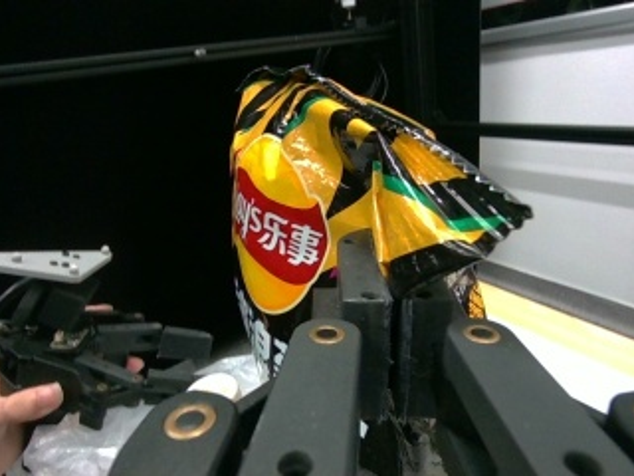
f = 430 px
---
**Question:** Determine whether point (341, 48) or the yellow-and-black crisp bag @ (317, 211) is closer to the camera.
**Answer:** The yellow-and-black crisp bag @ (317, 211).

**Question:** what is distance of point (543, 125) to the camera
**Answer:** Close to 1102mm.

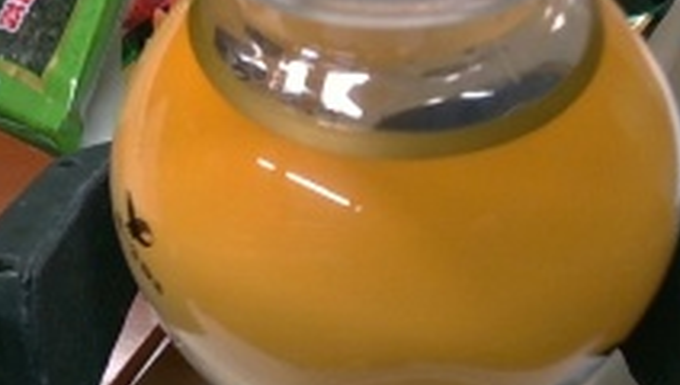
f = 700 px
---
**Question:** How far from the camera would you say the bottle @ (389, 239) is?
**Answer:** Maybe 57mm.

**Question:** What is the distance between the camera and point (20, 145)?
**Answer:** It's roughly 165mm from the lens.

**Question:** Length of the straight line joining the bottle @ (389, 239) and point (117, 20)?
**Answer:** It comes to 189mm.

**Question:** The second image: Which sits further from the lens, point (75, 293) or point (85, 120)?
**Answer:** It would be point (85, 120).

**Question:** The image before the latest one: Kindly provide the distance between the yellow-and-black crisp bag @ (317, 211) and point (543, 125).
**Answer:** About 1188mm, straight-line.

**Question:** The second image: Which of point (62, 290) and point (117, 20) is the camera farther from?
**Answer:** Point (117, 20), by depth.

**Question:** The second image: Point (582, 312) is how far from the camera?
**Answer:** Close to 63mm.

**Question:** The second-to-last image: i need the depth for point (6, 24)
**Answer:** That's 965mm.

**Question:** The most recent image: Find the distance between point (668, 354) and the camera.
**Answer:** 85mm from the camera.

